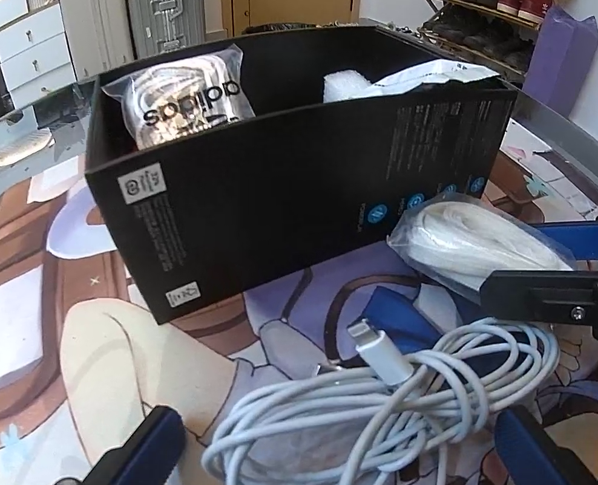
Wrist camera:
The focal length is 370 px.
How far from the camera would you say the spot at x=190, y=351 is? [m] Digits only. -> 0.134
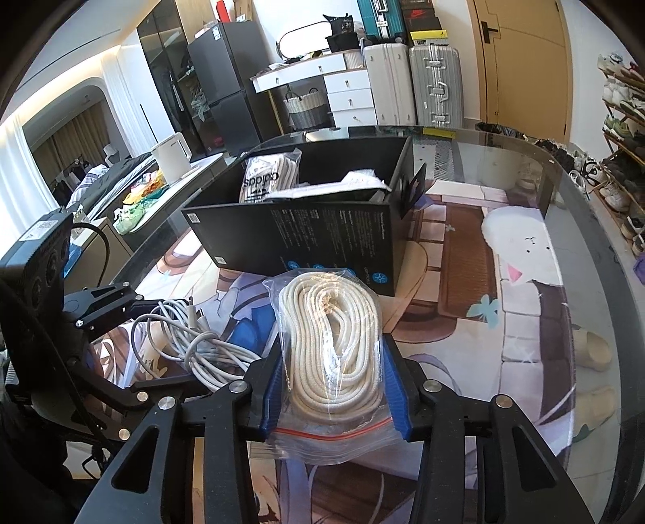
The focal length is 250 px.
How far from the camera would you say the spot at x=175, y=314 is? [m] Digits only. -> 0.152
